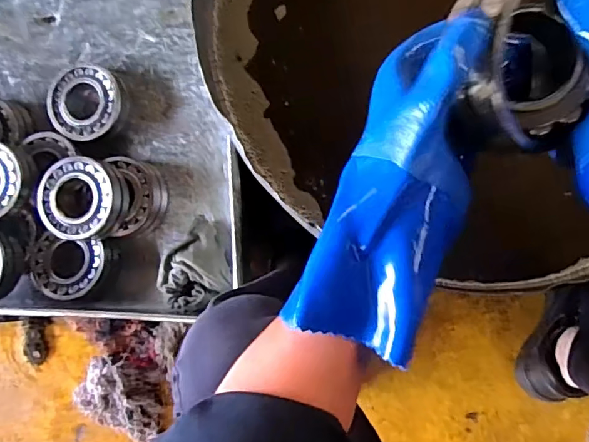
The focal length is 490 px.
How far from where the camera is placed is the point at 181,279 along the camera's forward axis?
65.4cm

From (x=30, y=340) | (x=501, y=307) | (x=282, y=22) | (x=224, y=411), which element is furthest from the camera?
(x=30, y=340)

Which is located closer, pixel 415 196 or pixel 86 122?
pixel 415 196

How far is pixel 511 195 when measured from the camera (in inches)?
23.85

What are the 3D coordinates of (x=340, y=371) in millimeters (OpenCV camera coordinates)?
(28, 90, 293)

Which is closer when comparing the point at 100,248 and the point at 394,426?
the point at 100,248

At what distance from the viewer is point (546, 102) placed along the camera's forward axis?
31.2 cm

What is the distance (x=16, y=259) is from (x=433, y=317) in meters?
0.63

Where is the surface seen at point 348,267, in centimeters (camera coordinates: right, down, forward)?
(3.2, 2.7, 28.7)

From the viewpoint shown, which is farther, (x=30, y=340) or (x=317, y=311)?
(x=30, y=340)

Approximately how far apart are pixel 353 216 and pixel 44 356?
783 millimetres

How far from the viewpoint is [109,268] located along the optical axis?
71.5 centimetres

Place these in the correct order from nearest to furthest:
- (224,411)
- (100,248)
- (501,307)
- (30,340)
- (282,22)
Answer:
1. (224,411)
2. (282,22)
3. (100,248)
4. (501,307)
5. (30,340)

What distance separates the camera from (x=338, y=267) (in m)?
0.29

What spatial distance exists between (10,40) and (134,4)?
0.20 metres

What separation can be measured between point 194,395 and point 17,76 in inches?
25.90

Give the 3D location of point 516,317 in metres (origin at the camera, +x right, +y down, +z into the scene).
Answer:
(0.350, 0.152, 0.769)

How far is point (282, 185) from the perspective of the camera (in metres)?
0.51

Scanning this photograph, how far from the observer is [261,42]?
0.53 meters

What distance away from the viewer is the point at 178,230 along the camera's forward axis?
0.72 m

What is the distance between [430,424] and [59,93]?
2.478ft

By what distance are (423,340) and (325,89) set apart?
468 mm

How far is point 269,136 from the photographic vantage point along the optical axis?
1.716ft
